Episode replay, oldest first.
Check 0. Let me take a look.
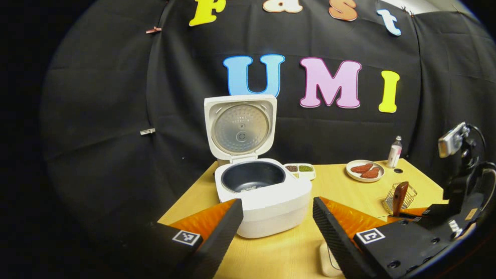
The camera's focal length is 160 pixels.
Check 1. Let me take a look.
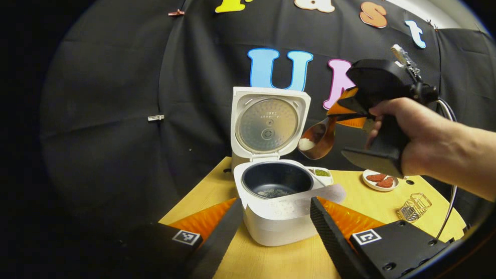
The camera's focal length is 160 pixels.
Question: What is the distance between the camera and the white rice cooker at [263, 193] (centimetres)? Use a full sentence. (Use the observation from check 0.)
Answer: Seen from the camera, the white rice cooker at [263, 193] lies at a depth of 34.0 cm.

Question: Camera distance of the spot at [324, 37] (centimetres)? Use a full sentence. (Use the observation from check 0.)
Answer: Relative to the camera, the spot at [324, 37] sits at a depth of 61.5 cm.

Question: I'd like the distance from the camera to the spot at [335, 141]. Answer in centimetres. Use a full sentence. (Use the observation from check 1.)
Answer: Seen from the camera, the spot at [335, 141] lies at a depth of 75.2 cm.

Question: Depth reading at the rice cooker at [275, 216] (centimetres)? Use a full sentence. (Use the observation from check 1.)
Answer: Relative to the camera, the rice cooker at [275, 216] sits at a depth of 25.2 cm.

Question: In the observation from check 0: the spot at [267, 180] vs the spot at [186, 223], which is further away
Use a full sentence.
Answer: Measured from the camera, the farther of the spot at [267, 180] and the spot at [186, 223] is the spot at [267, 180].

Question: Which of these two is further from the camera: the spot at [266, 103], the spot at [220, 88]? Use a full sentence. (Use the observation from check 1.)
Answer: Comparing the spot at [266, 103] with the spot at [220, 88], the object at greater depth is the spot at [220, 88].

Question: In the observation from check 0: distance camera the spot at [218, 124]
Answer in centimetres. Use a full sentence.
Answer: As far as I can tell, the spot at [218, 124] is 50.8 cm from the camera.

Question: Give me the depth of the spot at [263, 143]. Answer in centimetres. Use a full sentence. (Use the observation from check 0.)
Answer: The camera sees the spot at [263, 143] at a depth of 58.8 cm.

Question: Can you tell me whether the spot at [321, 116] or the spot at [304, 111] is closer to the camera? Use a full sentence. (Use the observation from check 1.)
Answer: Of the spot at [321, 116] and the spot at [304, 111], the lower depth value goes to the spot at [304, 111].

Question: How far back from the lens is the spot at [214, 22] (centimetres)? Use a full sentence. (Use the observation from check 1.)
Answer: The distance from the camera to the spot at [214, 22] is 65.8 cm.

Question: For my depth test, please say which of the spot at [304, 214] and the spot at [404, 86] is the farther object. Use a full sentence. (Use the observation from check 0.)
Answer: Between the spot at [304, 214] and the spot at [404, 86], the one lying at greater depth is the spot at [404, 86].

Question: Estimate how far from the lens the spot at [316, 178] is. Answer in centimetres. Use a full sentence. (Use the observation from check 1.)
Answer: The spot at [316, 178] appears at a camera distance of 42.8 cm.

